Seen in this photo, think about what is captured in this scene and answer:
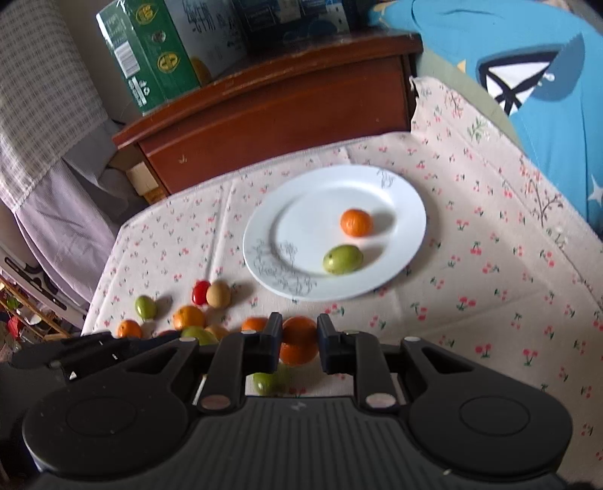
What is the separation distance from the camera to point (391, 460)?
38mm

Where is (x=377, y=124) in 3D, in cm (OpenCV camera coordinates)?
(12.6, -20.3, 39.8)

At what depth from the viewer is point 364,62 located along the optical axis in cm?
32.0

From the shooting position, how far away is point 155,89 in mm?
316

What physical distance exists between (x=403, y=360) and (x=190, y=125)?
421mm

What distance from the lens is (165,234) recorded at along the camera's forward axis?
1.363ft

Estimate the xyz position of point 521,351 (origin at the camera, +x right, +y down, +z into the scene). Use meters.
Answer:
(0.179, 0.079, 0.160)

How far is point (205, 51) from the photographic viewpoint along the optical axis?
33.1 cm

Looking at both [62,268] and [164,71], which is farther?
[62,268]

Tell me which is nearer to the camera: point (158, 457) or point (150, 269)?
point (158, 457)

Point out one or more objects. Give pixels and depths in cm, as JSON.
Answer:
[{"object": "cloth", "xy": [490, 302], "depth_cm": 19.8}, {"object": "orange fruit", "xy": [299, 345], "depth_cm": 13.0}, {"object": "white plate", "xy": [395, 271], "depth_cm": 23.7}, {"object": "cabinet", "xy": [282, 113], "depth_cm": 37.8}]

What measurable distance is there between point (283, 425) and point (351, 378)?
0.553ft

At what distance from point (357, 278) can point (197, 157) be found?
329mm

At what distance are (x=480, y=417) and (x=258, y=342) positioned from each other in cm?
7.8

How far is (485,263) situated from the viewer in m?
0.224

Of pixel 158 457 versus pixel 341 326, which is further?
pixel 341 326

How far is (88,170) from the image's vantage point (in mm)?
481

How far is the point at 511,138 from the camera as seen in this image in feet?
0.600
